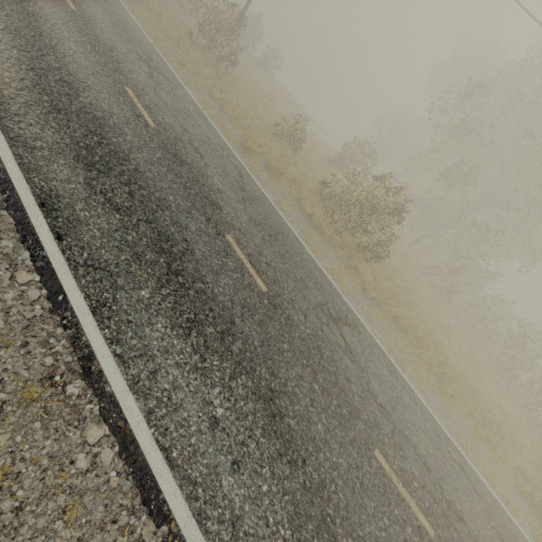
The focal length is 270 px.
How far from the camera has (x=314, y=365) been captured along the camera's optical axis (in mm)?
6055

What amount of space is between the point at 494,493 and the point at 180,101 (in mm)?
16711

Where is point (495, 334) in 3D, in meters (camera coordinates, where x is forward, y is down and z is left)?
(16.84, 3.92, -13.98)

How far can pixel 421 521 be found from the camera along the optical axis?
529 centimetres

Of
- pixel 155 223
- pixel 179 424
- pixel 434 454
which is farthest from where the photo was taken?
pixel 434 454

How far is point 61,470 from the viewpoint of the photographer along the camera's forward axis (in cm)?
293

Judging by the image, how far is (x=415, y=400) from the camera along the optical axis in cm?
807

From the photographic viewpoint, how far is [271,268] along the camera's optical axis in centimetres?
732

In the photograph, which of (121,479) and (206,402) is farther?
(206,402)

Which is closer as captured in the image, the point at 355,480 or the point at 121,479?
the point at 121,479

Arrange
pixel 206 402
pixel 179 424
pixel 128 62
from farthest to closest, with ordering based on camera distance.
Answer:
pixel 128 62
pixel 206 402
pixel 179 424

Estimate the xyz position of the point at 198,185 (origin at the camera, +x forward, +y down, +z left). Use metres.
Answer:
(7.50, -2.38, 2.00)

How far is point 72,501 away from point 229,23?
23085 millimetres

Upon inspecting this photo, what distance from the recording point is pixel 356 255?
12.4 meters

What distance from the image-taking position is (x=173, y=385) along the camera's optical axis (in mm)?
3986

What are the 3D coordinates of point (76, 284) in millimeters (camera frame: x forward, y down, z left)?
(4023, 195, 2886)

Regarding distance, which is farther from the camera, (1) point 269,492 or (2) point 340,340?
(2) point 340,340

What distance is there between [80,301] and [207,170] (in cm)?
572

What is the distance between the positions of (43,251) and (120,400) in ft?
8.18

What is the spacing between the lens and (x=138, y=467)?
3.28 meters

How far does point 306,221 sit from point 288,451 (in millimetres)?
8964

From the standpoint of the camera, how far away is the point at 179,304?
4.86m
